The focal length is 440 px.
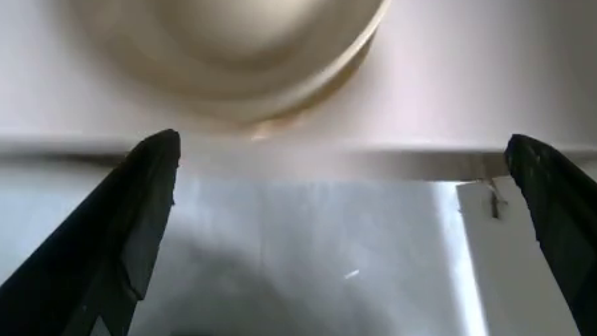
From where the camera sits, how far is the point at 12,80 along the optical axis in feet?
0.912

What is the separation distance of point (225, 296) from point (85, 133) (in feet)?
1.470

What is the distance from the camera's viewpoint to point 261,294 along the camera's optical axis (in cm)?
66.0

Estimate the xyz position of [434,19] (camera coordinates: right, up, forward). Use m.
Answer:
(0.083, 0.091, 0.260)

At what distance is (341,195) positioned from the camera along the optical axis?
66.8cm

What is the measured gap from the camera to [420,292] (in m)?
0.643

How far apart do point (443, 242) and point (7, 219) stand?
0.676 meters

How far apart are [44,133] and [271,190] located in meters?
0.423

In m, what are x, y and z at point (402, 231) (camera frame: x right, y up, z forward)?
(0.156, -0.096, 0.654)

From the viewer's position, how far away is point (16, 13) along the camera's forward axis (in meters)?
0.285

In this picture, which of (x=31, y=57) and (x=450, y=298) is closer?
(x=31, y=57)

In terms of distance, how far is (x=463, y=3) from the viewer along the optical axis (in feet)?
0.855

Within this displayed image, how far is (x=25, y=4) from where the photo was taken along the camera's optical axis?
0.938ft

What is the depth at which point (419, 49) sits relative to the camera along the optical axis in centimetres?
25.8

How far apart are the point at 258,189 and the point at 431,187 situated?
0.875 feet

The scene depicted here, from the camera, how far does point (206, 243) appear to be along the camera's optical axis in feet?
2.207

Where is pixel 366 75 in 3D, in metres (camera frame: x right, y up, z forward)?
(0.041, 0.056, 0.259)

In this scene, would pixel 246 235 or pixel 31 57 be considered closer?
pixel 31 57

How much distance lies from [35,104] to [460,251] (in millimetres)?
575

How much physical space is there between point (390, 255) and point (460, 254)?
4.15 inches

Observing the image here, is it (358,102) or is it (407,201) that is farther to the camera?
(407,201)
